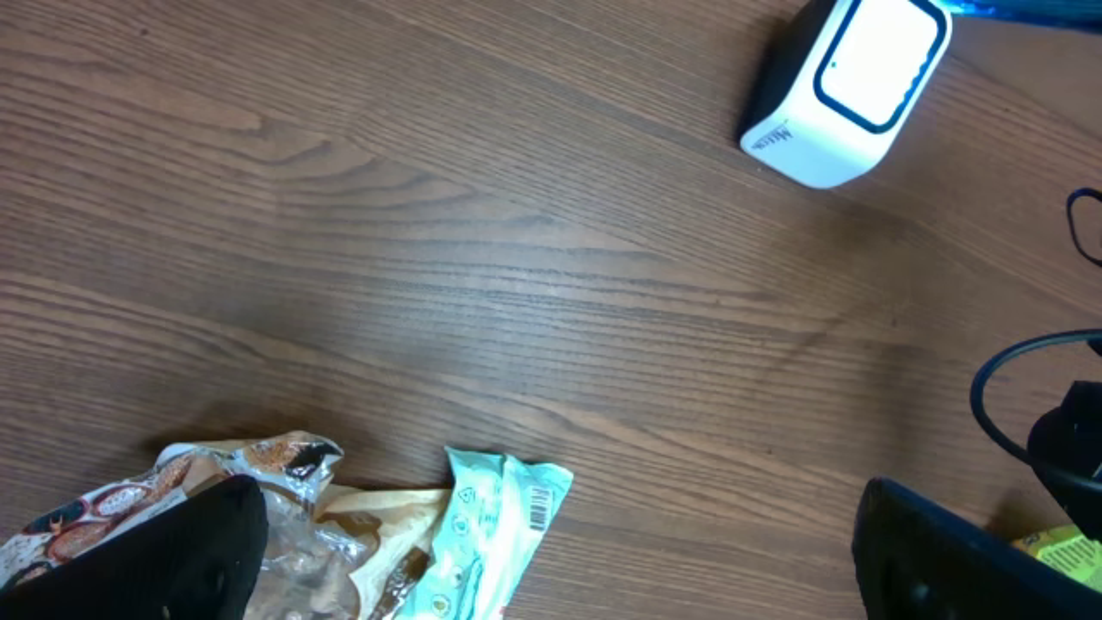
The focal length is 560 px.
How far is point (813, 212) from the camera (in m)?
0.44
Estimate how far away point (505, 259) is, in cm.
37.0
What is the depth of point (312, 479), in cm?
27.7
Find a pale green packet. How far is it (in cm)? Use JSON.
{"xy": [507, 496], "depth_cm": 32.5}
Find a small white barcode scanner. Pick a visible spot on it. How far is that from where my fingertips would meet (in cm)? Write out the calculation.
Where the fingertips would meet: pixel (549, 509), depth ≈ 9.5 cm
Small white barcode scanner: pixel (854, 54), depth ≈ 36.3 cm
Forward = object depth - fingertip depth = 36.3 - 9.5 = 26.8 cm
Right of the fingertips ≈ 19.7 cm
Down from the fingertips ≈ -20.2 cm
Straight-line distance = sqrt(forward^2 + right^2 + down^2) = sqrt(26.8^2 + 19.7^2 + (-20.2)^2) = 38.9 cm
